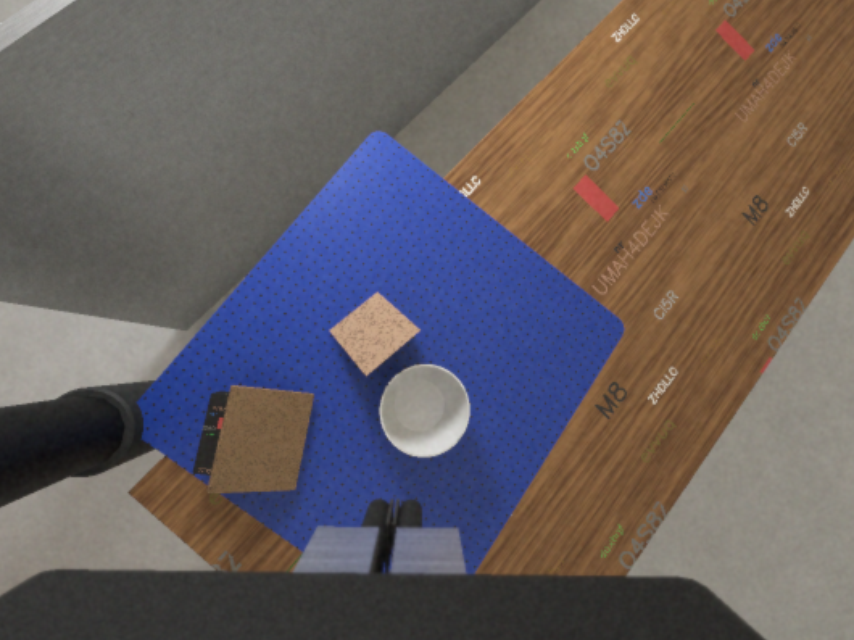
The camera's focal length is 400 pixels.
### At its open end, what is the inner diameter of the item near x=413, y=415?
0.094 metres

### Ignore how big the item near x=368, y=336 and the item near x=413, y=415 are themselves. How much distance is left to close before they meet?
0.021 metres

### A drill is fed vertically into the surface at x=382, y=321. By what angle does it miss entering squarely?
45 deg

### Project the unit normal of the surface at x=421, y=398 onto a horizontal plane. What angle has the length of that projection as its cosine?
90 deg

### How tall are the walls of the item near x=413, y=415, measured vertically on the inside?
0.045 metres

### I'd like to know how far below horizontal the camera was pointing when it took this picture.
79 deg

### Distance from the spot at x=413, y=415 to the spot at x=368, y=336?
0.110 metres

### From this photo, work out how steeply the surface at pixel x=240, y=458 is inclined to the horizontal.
27 deg

